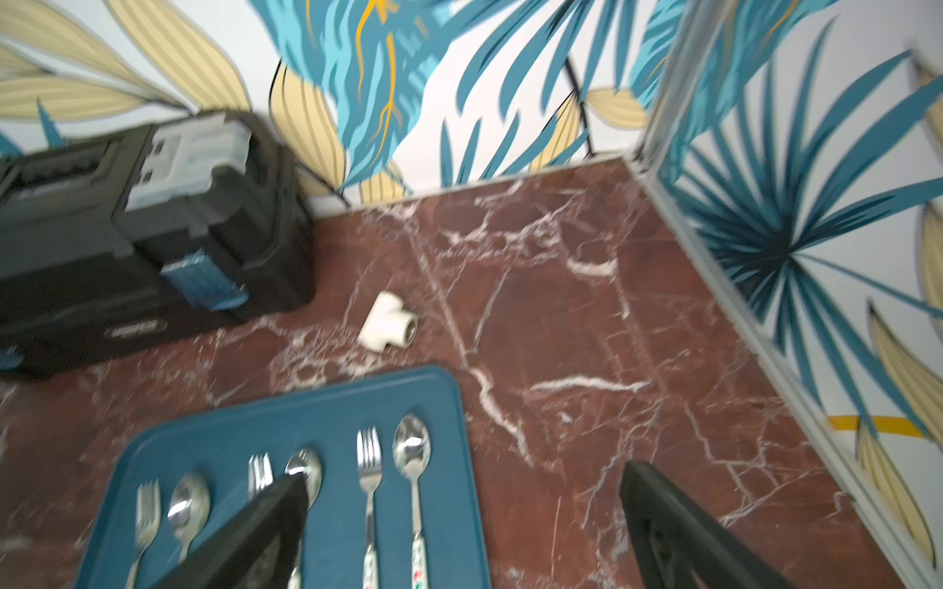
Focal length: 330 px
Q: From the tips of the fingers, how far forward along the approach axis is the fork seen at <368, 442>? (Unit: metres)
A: 0.185
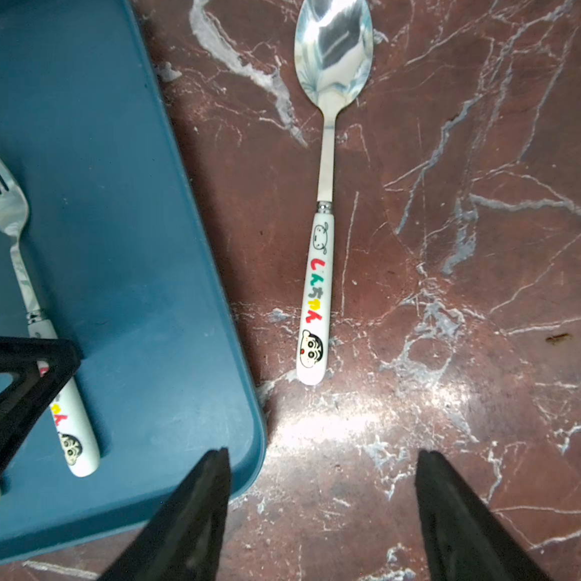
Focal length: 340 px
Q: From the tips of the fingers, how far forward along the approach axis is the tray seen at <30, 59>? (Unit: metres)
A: 0.143
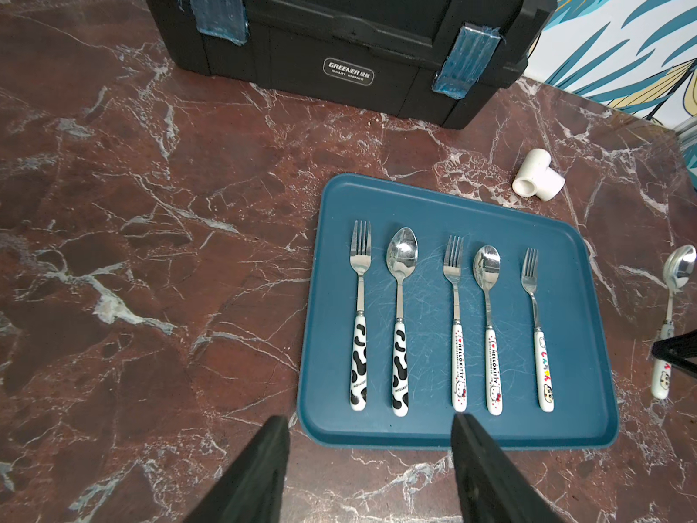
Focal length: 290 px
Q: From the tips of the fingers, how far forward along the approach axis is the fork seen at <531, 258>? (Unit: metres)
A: 0.289
